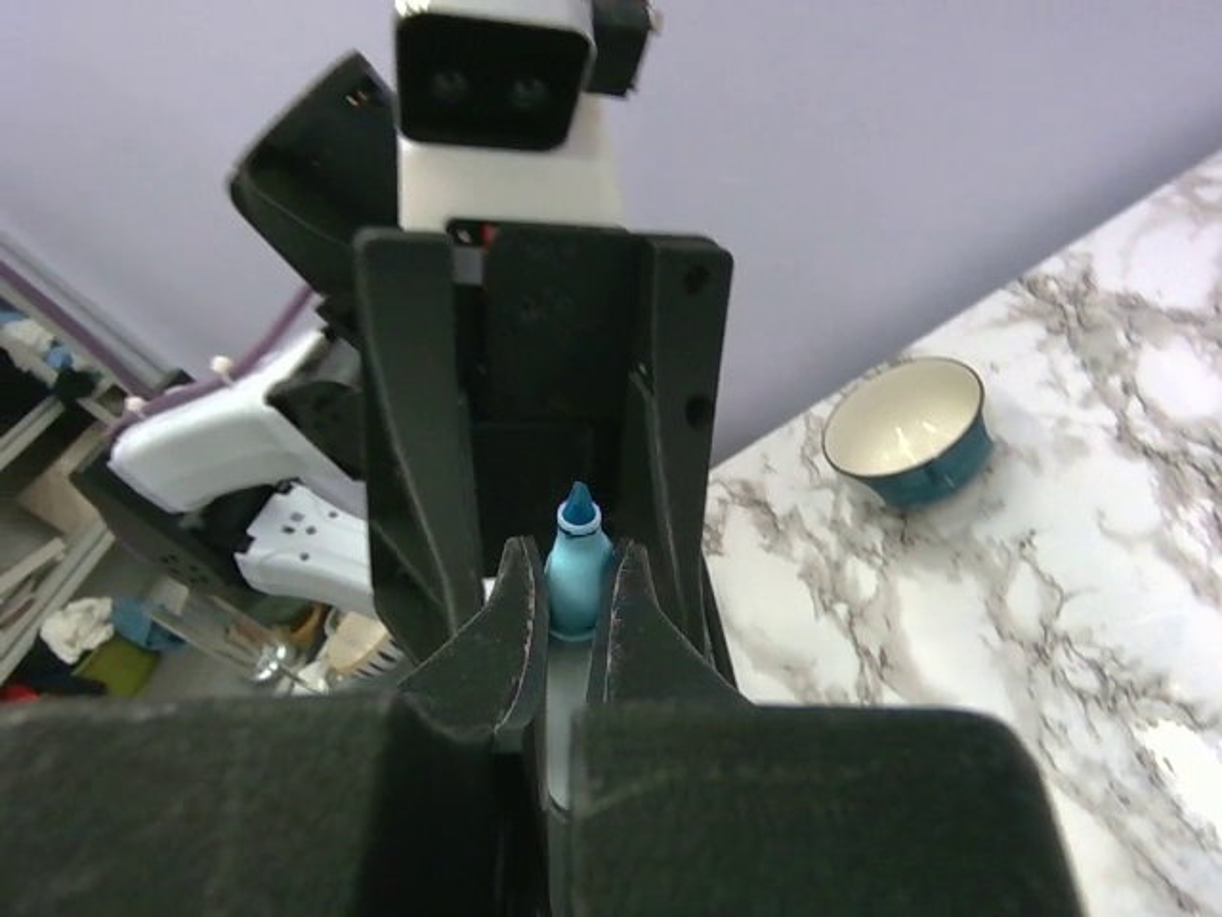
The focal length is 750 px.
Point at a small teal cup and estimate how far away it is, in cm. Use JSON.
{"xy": [905, 434], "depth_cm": 54.0}
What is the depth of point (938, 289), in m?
0.68
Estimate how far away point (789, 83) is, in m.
0.58
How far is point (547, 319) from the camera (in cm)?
18.6
